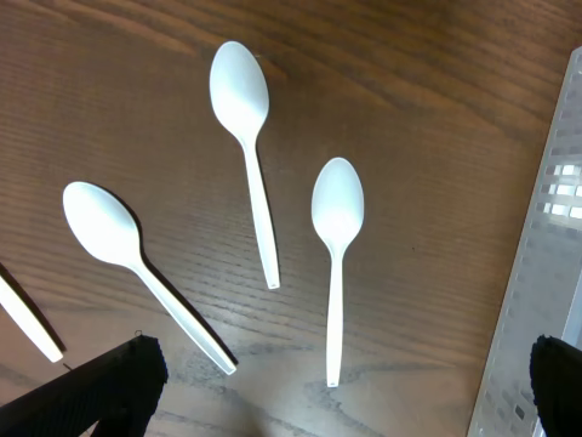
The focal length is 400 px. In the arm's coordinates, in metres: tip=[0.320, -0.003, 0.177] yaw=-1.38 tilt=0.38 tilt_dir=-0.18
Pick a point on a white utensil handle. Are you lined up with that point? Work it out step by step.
White utensil handle: pixel (6, 296)
Going straight down, the gripper lands at: (302, 239)
Error right in the image ≈ -0.197 m
Error up in the image ≈ -0.038 m
Image right, in the arm's axes = (cos(yaw), sin(yaw)) = (cos(-1.38), sin(-1.38)) = (0.190, -0.982)
Image up, in the arm's axes = (-sin(yaw), cos(yaw)) = (0.982, 0.190)
Move = error right × image right + error up × image up = -0.197 × (0.190, -0.982) + (-0.038) × (0.982, 0.190) = (-0.075, 0.186) m
Target = tip + move = (0.320, -0.003) + (-0.075, 0.186) = (0.245, 0.183) m
Distance to move = √((-0.075)² + 0.186²) = 0.201 m
Lined up (within 0.02 m)? 0.201 ≥ 0.02, so no
